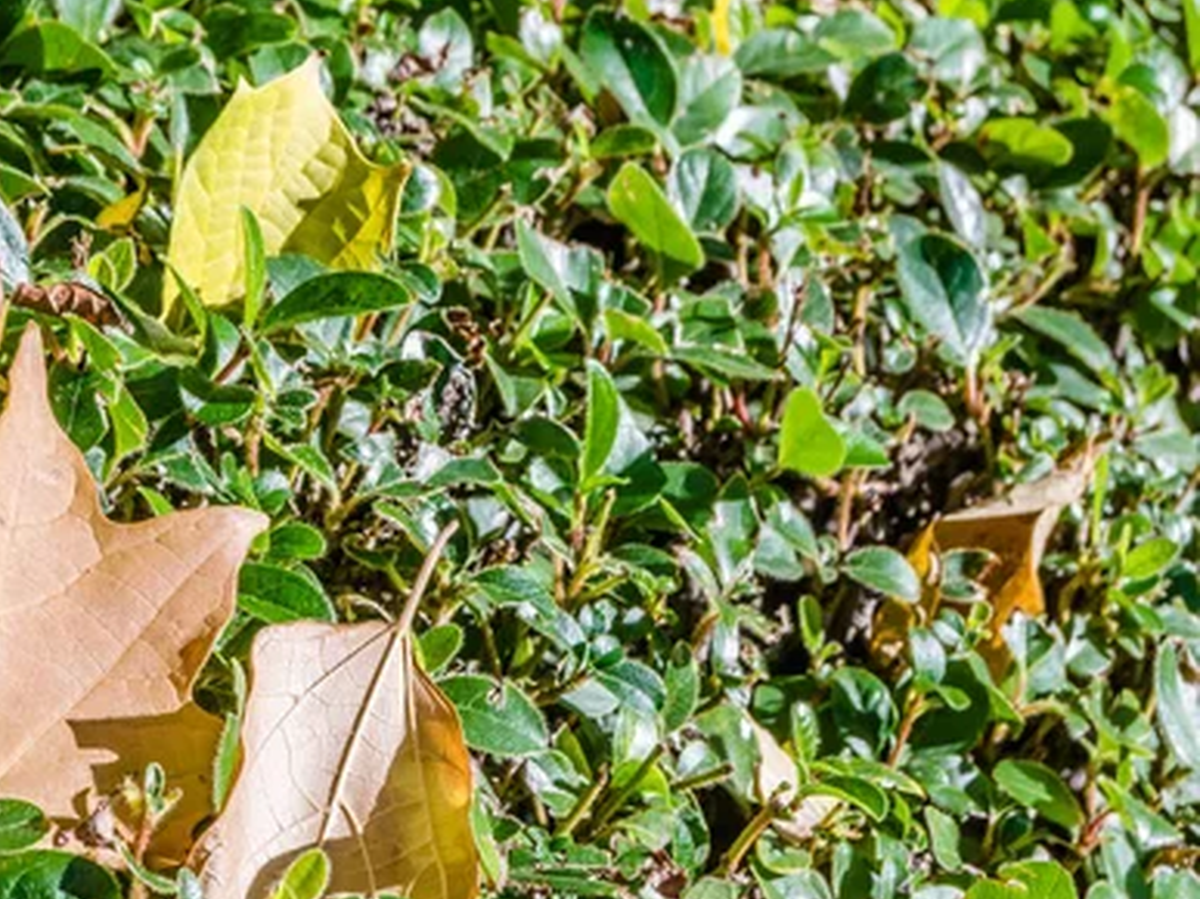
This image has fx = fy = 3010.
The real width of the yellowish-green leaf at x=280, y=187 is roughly 5.9 cm.
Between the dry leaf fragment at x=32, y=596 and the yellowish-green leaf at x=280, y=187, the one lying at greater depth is the yellowish-green leaf.
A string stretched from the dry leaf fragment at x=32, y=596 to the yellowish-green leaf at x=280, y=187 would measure 18.7 cm.
